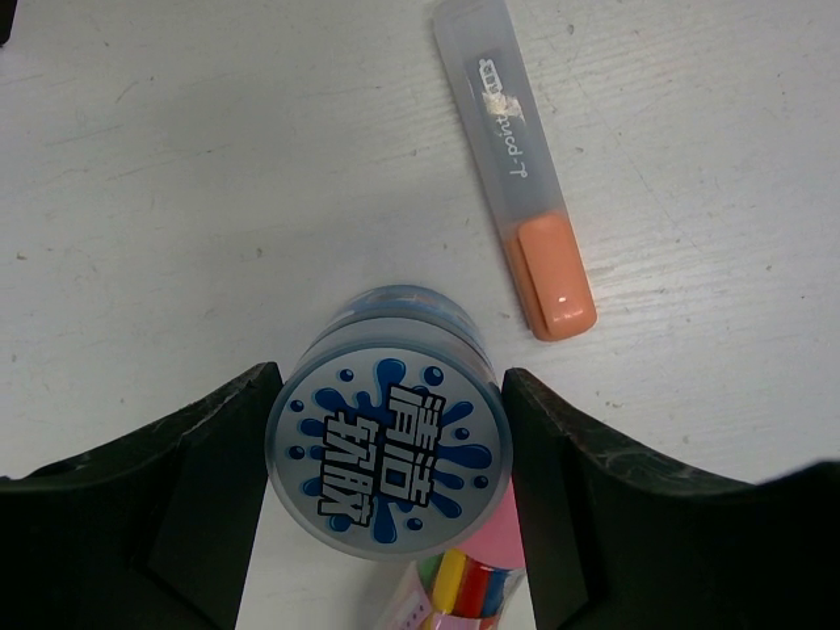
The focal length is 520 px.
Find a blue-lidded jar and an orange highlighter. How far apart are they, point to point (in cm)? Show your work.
Blue-lidded jar: at (389, 453), depth ≈ 13.2 cm
Orange highlighter: at (474, 29), depth ≈ 16.2 cm
Gap in the image plane ≈ 12.8 cm
Depth gap = 16.2 - 13.2 = 3.0 cm
Straight-line distance = √(gap in the image plane² + depth gap²) = √(12.8² + 3.0²) = 13.1 cm
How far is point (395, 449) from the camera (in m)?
0.13
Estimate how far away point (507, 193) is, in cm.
17.1
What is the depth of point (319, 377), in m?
0.13
